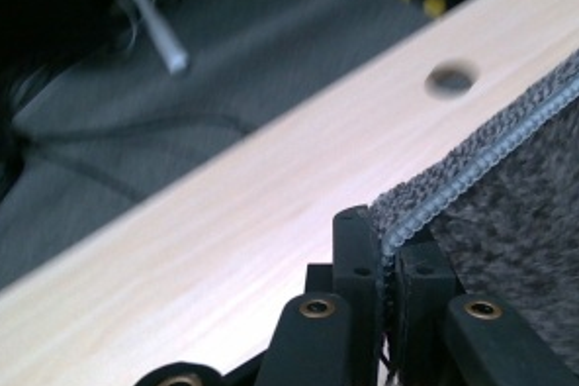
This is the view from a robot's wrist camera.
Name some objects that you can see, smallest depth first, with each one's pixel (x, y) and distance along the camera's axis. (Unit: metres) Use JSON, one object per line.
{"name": "black cable", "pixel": [122, 189], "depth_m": 1.336}
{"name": "black cable", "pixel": [206, 118], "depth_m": 1.444}

